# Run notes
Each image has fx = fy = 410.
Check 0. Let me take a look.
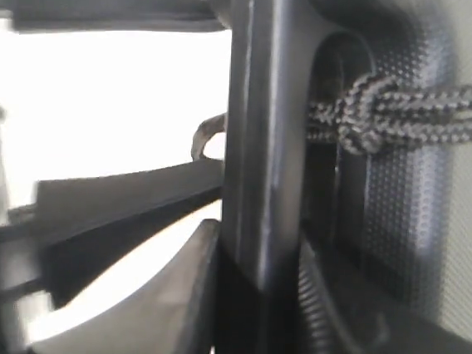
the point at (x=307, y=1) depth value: 9.4 cm.
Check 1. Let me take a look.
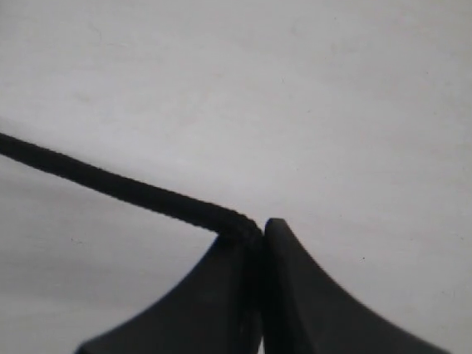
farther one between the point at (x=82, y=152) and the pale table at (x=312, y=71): The pale table at (x=312, y=71).
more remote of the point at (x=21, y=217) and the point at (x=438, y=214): The point at (x=438, y=214).
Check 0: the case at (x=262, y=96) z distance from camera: 9.2 cm.
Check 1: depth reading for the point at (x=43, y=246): 26.6 cm.
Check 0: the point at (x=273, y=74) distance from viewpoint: 9.2 cm.
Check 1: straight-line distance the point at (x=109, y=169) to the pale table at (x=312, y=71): 18.2 cm.
